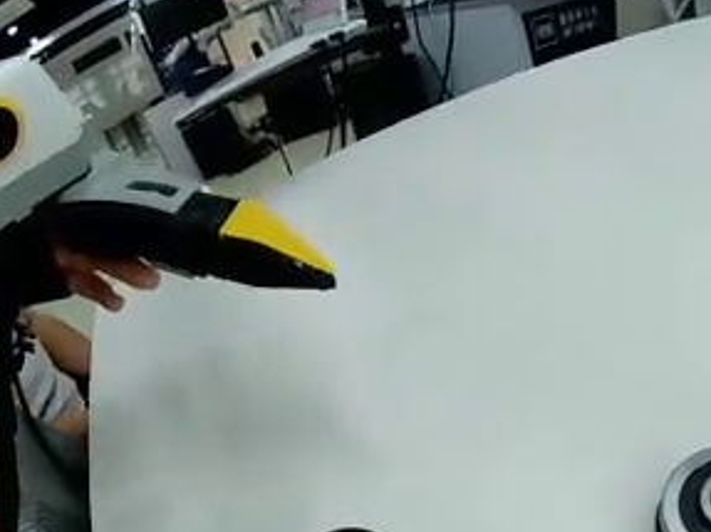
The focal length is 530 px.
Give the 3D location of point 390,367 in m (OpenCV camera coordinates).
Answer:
(0.016, 0.047, 0.241)

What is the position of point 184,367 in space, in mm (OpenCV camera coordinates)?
(-107, 60, 312)

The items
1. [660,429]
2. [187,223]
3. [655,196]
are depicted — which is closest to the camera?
[660,429]

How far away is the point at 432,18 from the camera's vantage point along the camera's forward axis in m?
2.134

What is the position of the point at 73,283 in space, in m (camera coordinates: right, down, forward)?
(-0.153, 0.005, 0.256)

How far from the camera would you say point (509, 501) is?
0.521 feet

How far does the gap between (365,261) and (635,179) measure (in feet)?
0.605

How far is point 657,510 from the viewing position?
12.3 centimetres

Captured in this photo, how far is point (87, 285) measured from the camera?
0.259 meters

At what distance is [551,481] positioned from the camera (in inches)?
6.24

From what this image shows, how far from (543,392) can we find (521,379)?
12mm

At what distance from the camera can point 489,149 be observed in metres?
0.424

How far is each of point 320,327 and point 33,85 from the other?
7.66 inches

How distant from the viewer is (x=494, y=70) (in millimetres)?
2016

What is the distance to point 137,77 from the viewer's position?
15.146ft

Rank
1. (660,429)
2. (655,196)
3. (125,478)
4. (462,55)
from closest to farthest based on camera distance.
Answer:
(660,429)
(125,478)
(655,196)
(462,55)

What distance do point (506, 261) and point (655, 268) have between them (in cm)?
8.1

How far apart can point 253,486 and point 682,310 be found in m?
0.203

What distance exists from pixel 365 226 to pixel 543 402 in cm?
21.6

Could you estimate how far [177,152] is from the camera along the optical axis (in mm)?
3493

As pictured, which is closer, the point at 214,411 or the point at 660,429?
the point at 660,429

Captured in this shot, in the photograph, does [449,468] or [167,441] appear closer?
[449,468]

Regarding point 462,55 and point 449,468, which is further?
point 462,55
